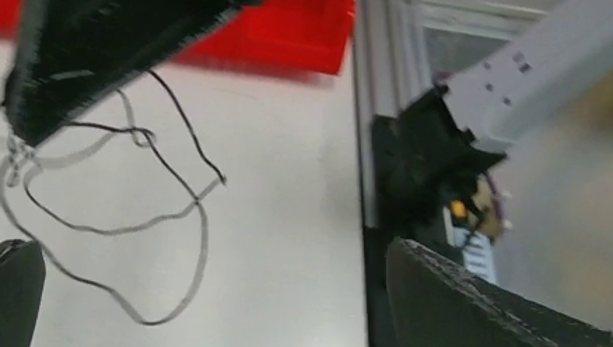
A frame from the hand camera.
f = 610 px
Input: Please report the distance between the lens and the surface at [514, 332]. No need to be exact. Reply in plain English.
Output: Somewhere near 0.09 m.
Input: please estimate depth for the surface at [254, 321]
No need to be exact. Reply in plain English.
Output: 0.54 m, roughly.
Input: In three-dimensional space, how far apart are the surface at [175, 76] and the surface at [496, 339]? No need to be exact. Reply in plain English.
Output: That's roughly 0.59 m.
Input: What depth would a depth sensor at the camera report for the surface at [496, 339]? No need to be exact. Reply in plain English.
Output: Around 0.10 m.
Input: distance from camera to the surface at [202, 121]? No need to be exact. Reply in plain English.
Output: I'd estimate 0.63 m.
